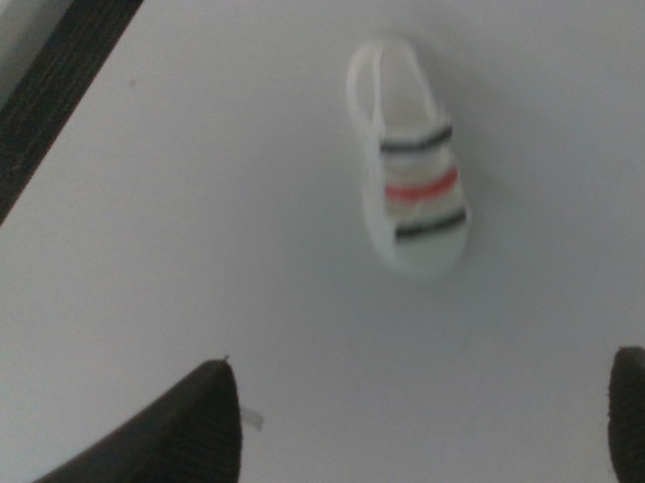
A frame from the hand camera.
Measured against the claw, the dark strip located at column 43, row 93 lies left.
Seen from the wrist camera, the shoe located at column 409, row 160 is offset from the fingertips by 0.2 cm left.
